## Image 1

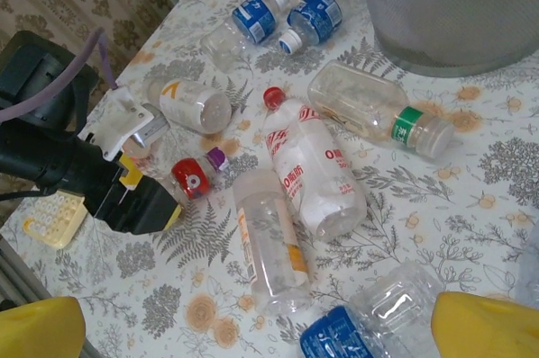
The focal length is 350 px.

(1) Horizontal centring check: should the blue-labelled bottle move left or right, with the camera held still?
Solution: left
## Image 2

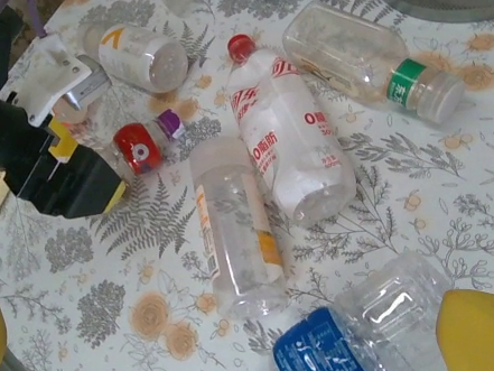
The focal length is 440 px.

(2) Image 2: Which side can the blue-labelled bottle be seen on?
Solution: right
